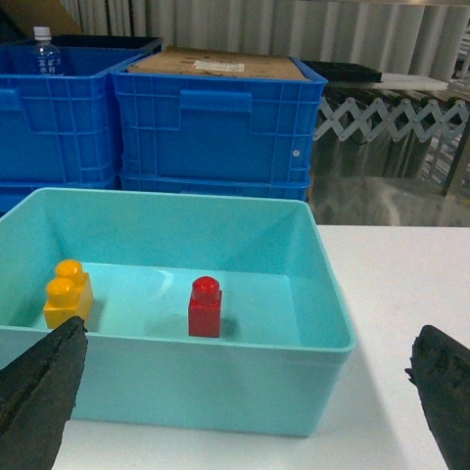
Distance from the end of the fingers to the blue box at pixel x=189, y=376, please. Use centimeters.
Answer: 17.4
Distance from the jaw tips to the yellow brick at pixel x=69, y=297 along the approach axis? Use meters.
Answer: 0.205
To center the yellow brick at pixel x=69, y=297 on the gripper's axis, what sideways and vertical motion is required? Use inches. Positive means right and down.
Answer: [-5.7, 5.9]
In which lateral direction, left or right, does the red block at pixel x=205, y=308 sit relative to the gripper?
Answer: left
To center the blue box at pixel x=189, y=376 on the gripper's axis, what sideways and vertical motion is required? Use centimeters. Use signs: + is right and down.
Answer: [-2.8, 13.6]
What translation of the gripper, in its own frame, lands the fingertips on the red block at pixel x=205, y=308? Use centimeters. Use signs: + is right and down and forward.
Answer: [-2.3, 16.3, 20.7]
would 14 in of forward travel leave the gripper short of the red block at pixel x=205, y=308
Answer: No.
